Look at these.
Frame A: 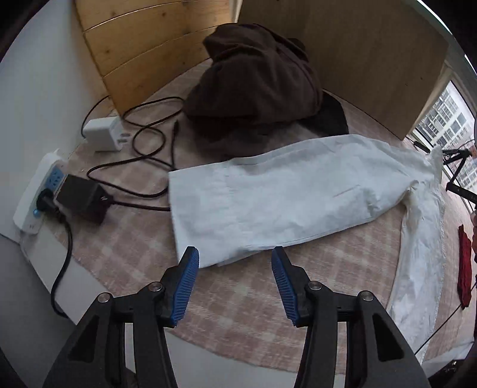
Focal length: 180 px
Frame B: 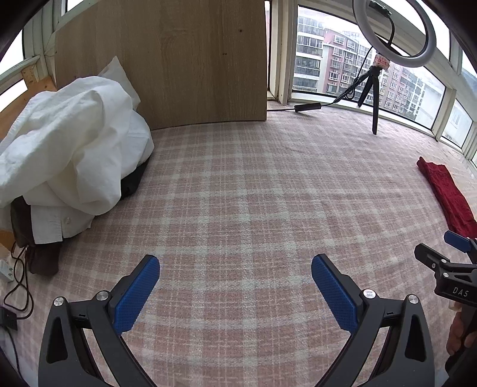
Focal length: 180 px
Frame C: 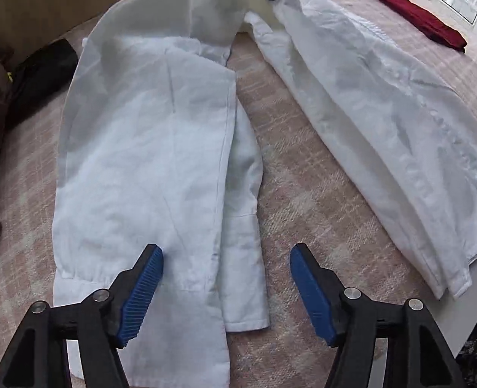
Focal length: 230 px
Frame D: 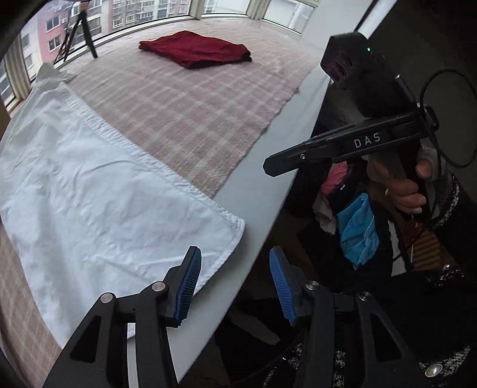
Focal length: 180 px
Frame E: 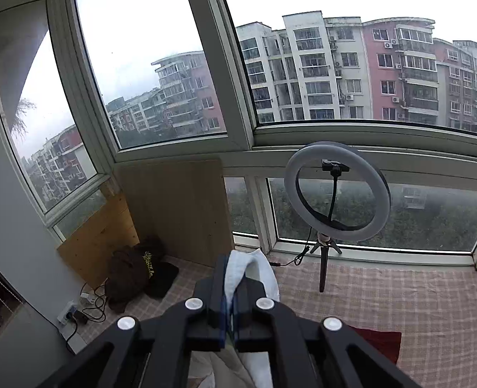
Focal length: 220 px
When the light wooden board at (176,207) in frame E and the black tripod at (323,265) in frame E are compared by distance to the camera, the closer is the black tripod.
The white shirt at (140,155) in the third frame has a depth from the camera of 5 in.
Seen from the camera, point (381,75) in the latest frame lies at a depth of 16 in.
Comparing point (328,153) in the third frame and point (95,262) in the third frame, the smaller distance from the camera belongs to point (95,262) in the third frame.
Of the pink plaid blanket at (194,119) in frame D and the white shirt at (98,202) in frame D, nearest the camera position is the white shirt.
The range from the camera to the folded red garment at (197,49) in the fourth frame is 13 in.
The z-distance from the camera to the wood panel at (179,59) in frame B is 12 in.
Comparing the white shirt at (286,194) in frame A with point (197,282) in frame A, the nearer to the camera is point (197,282) in frame A.
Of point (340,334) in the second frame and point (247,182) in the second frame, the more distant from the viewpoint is point (247,182) in the second frame.
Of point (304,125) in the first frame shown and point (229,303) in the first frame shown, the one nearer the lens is point (229,303) in the first frame shown.
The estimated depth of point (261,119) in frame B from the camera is 15 in.
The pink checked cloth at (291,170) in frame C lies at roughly 6 in from the camera.
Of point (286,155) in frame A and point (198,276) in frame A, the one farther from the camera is point (286,155) in frame A.
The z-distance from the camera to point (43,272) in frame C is 4 in.
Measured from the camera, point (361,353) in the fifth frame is 2 in away.
